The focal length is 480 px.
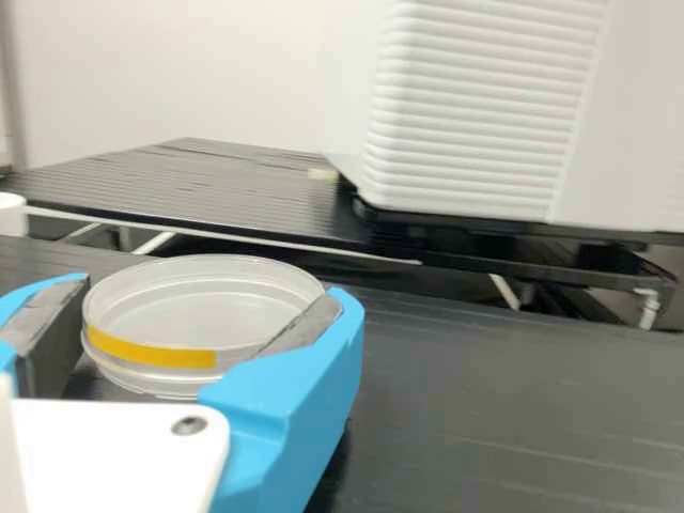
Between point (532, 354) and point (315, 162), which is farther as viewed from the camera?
point (315, 162)

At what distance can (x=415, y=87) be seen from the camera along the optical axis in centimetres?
29.5

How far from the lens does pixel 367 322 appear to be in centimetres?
25.0

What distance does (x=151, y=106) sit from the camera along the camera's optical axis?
0.937 m

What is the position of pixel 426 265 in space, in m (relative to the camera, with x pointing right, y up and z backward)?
(0.070, -0.008, -0.395)

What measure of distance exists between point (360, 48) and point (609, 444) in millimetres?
310

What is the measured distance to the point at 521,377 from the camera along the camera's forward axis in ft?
0.695

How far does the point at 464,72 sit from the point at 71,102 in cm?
90.0

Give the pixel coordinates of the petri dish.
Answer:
(198, 305)

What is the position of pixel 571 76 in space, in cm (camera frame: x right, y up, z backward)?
(14.2, 11.1, -30.0)

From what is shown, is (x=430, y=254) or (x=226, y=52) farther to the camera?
(x=226, y=52)

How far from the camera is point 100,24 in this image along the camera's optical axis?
2.911 ft

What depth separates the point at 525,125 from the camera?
12.19 inches

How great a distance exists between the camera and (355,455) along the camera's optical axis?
156 mm

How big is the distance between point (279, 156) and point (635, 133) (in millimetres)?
617

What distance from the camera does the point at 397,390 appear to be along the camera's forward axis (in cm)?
19.3

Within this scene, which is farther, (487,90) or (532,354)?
(487,90)

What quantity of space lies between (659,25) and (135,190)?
44.4cm
